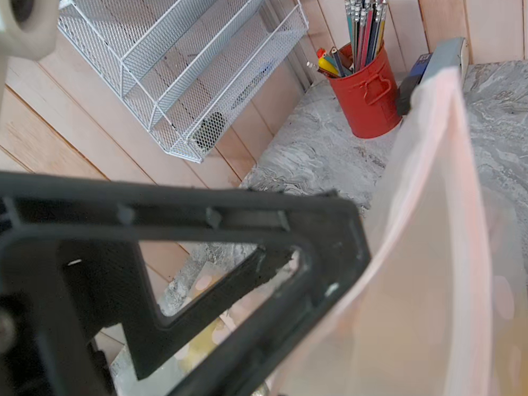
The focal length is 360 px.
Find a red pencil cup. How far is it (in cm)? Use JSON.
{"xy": [364, 91], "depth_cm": 53.1}
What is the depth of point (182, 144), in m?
0.59
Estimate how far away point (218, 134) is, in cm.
59.9
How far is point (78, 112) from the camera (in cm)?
56.6
